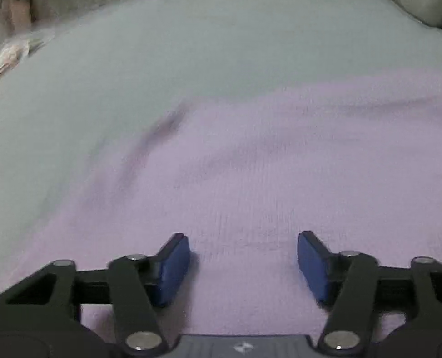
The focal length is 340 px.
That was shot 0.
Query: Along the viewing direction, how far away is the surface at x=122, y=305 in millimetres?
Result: 76 millimeters
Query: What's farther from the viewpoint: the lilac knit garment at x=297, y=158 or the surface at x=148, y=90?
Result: The surface at x=148, y=90
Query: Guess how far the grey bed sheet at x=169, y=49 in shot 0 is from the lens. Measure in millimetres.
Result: 456 millimeters
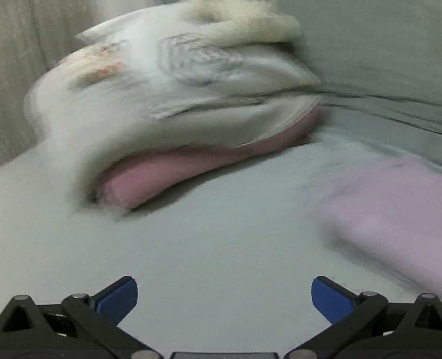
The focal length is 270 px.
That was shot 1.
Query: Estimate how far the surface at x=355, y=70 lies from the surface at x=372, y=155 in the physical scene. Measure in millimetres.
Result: 195 millimeters
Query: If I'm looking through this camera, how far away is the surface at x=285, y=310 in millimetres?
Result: 250 millimeters
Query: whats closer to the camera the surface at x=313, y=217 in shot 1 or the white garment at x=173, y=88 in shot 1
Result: The surface at x=313, y=217 in shot 1
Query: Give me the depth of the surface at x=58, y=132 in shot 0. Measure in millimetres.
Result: 332 millimeters
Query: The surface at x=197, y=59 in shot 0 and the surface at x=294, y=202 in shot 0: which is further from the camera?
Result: The surface at x=197, y=59 in shot 0
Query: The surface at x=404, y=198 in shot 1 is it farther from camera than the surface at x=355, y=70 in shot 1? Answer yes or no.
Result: No
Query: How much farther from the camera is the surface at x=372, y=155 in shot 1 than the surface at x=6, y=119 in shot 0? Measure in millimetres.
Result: 66 millimeters
